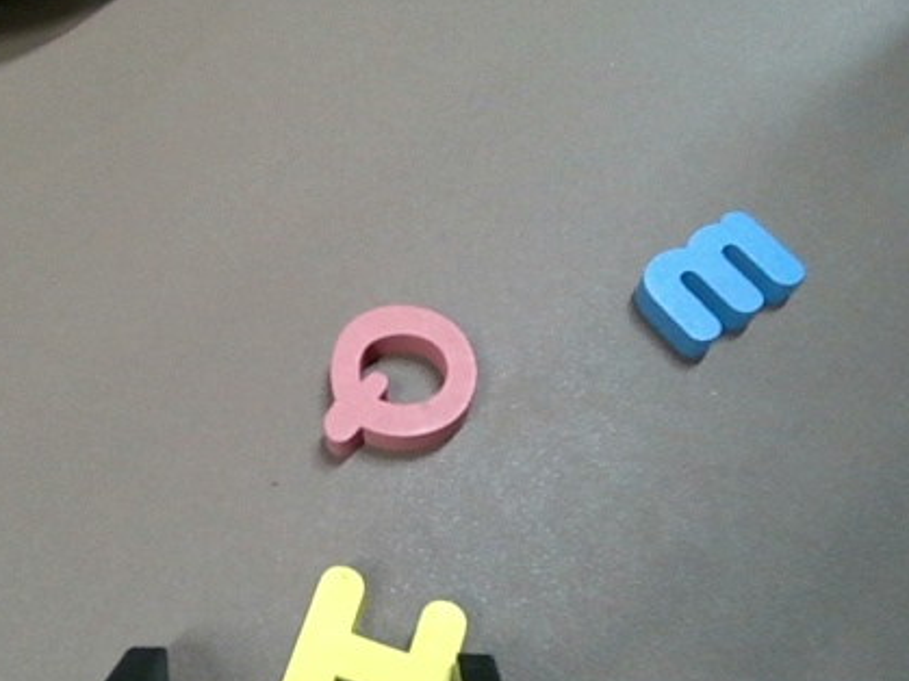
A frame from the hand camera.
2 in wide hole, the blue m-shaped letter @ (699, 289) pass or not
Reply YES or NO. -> YES
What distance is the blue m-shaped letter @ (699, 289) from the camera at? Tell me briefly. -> The range from the camera to the blue m-shaped letter @ (699, 289) is 19.5 cm.
